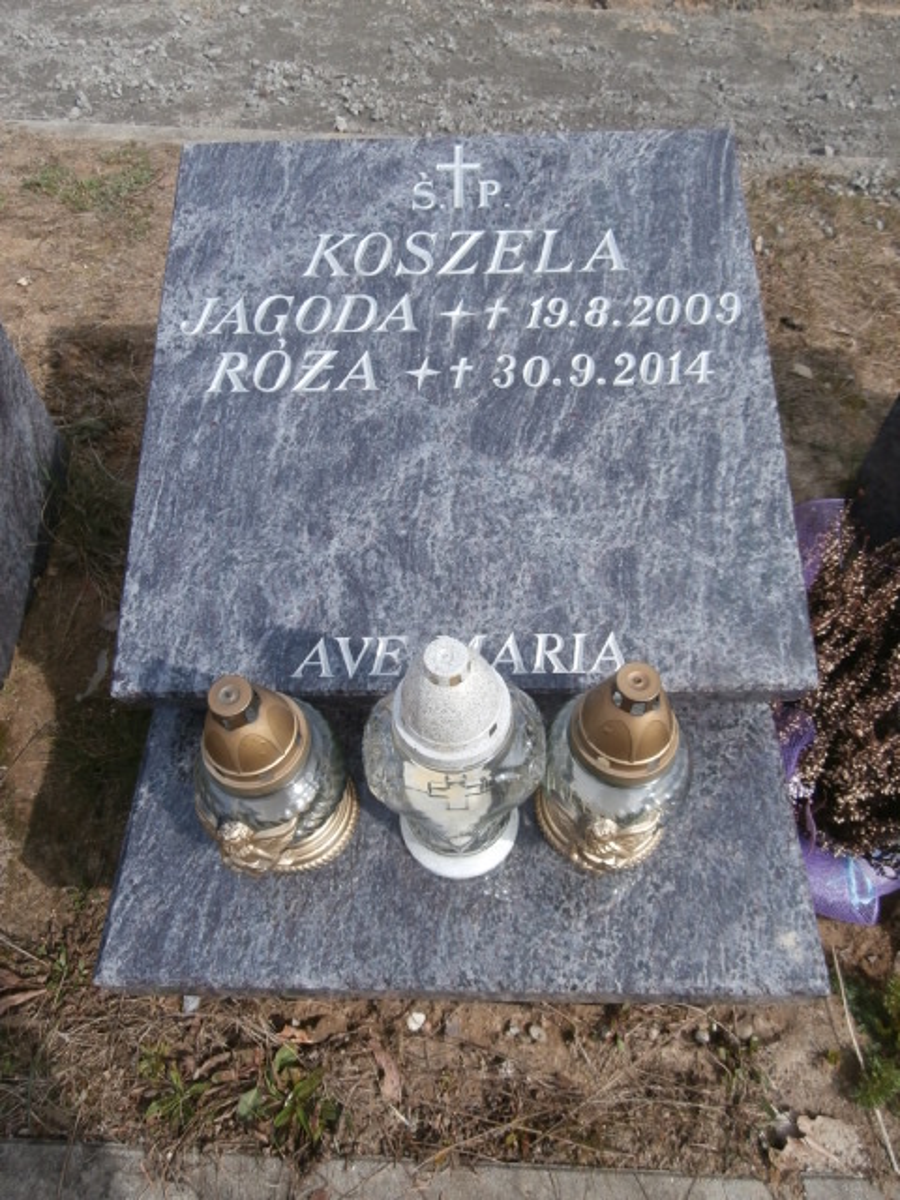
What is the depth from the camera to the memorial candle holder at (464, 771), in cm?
57.1
